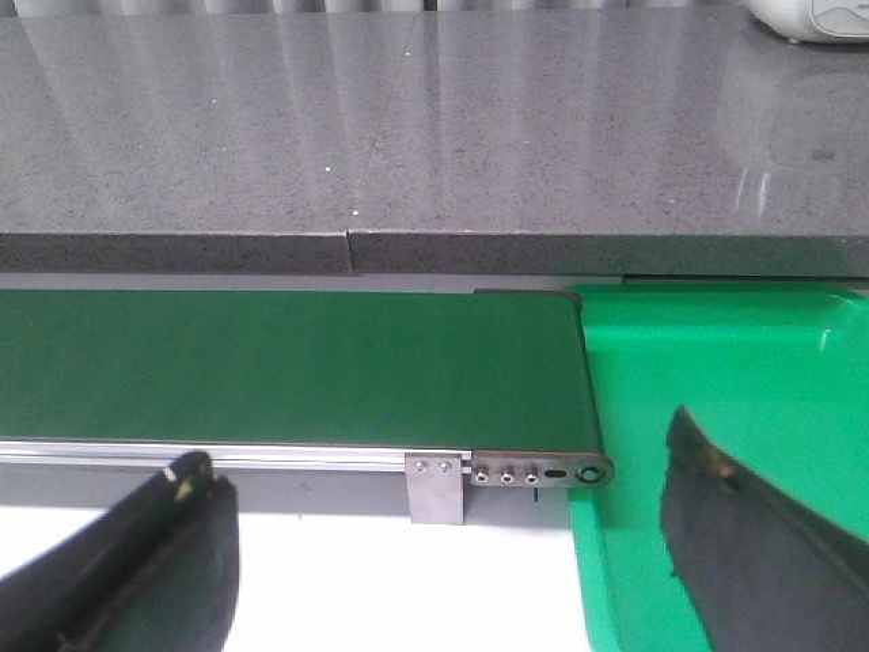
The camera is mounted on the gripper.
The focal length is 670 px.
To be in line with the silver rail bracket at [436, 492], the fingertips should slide 0.001m left.
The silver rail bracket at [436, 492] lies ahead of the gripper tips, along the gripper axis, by 0.245m.
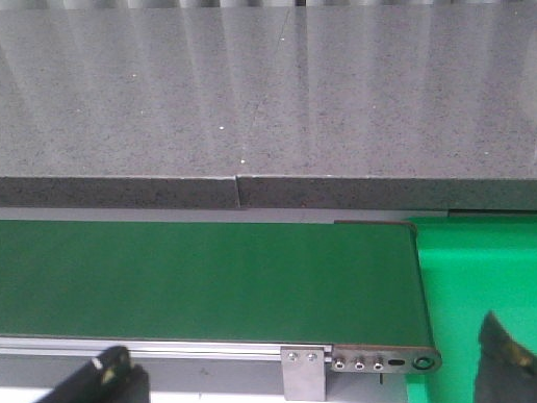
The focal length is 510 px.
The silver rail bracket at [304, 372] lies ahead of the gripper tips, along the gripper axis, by 0.242m.
